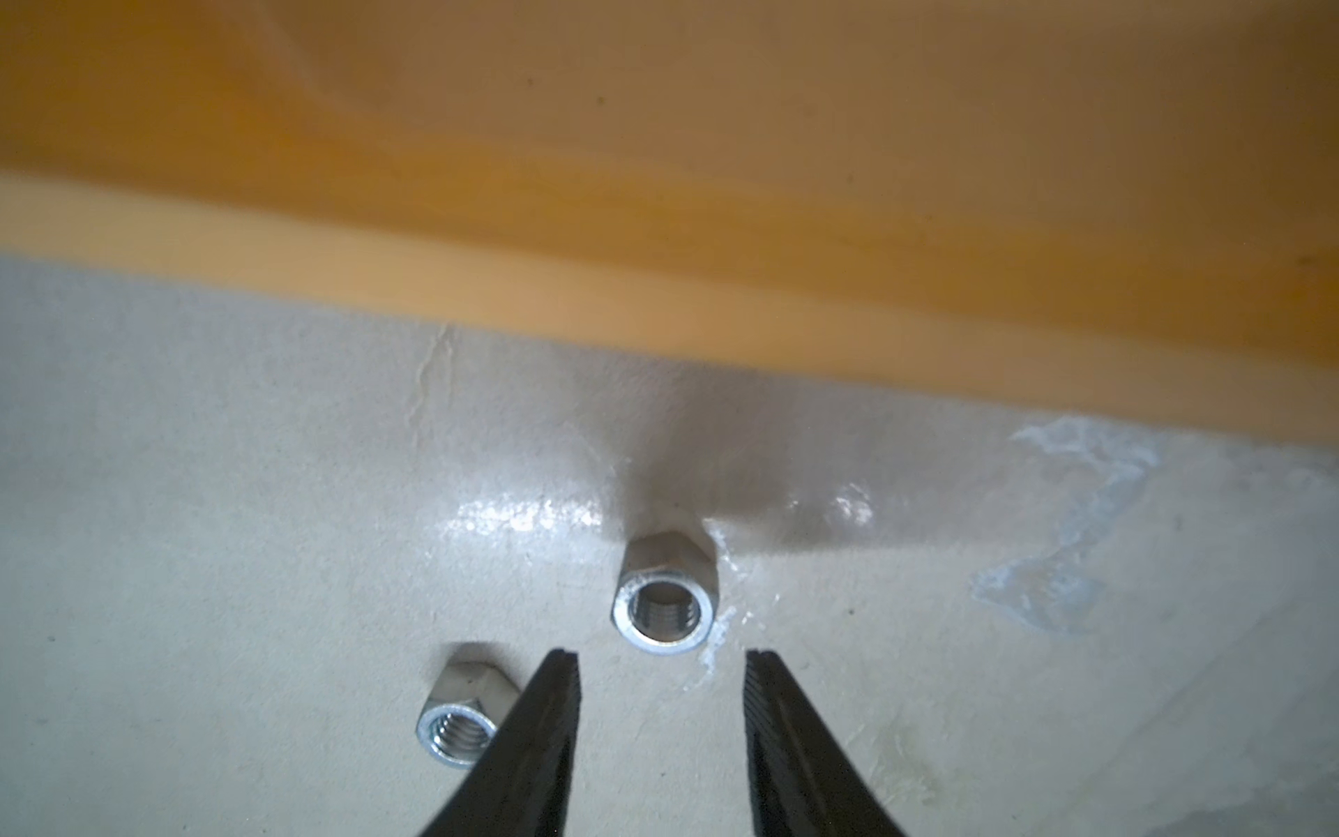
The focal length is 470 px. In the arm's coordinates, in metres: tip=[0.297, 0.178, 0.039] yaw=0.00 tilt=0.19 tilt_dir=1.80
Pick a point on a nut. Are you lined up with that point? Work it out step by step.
Nut: at (664, 605)
Spot straight below the gripper: (668, 603)
Error right in the image ~ -0.001 m
Error up in the image ~ -0.002 m
Image right, in the arm's axes = (cos(yaw), sin(yaw)) = (cos(0.00), sin(0.00)) = (1.000, 0.000)
Image up, in the arm's axes = (-sin(yaw), cos(yaw)) = (0.000, 1.000)
Move = error right * image right + error up * image up = -0.001 * (1.000, 0.000) + (-0.002) * (0.000, 1.000) = (-0.001, -0.002) m
Goal = tip + move = (0.297, 0.178) + (-0.001, -0.002) = (0.296, 0.176) m
Length of the move = sqrt((-0.001)**2 + (-0.002)**2) = 0.002 m
Lined up (within 0.02 m)? 0.002 < 0.02, so yes
